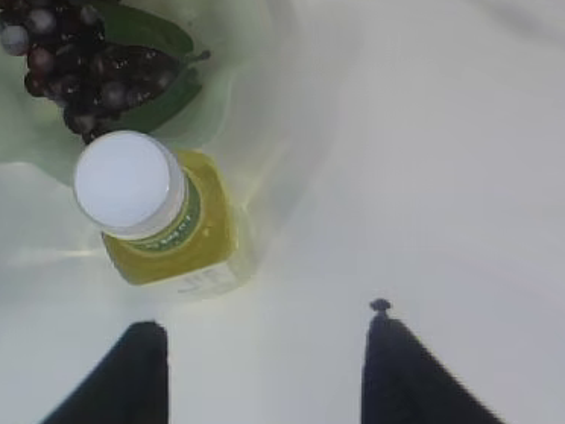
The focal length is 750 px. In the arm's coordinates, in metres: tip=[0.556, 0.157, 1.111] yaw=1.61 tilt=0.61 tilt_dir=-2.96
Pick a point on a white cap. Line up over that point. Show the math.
White cap: at (131, 180)
Spot straight below the gripper: (310, 363)
Error right in the image: about -0.063 m
Error up in the image: about 0.068 m
Image right, in the arm's axes = (cos(yaw), sin(yaw)) = (cos(1.61), sin(1.61)) = (-0.039, 0.999)
Image up, in the arm's axes = (-sin(yaw), cos(yaw)) = (-0.999, -0.039)
Move = error right * image right + error up * image up = -0.063 * (-0.039, 0.999) + 0.068 * (-0.999, -0.039) = (-0.065, -0.066) m
New position = tip + move = (0.556, 0.157) + (-0.065, -0.066) = (0.491, 0.091) m
Distance to move = sqrt((-0.065)^2 + (-0.066)^2) = 0.093 m
Lined up before moving (within 0.02 m)? 0.093 >= 0.02, so no
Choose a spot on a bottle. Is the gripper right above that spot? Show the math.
Bottle: at (157, 202)
Spot straight below the gripper: (310, 363)
Error right in the image: about -0.053 m
Error up in the image: about 0.059 m
Image right, in the arm's axes = (cos(yaw), sin(yaw)) = (cos(1.61), sin(1.61)) = (-0.039, 0.999)
Image up, in the arm's axes = (-sin(yaw), cos(yaw)) = (-0.999, -0.039)
Move = error right * image right + error up * image up = -0.053 * (-0.039, 0.999) + 0.059 * (-0.999, -0.039) = (-0.057, -0.055) m
New position = tip + move = (0.556, 0.157) + (-0.057, -0.055) = (0.499, 0.102) m
Distance to move = sqrt((-0.057)^2 + (-0.055)^2) = 0.079 m
Lined up (within 0.02 m)? 0.079 >= 0.02, so no
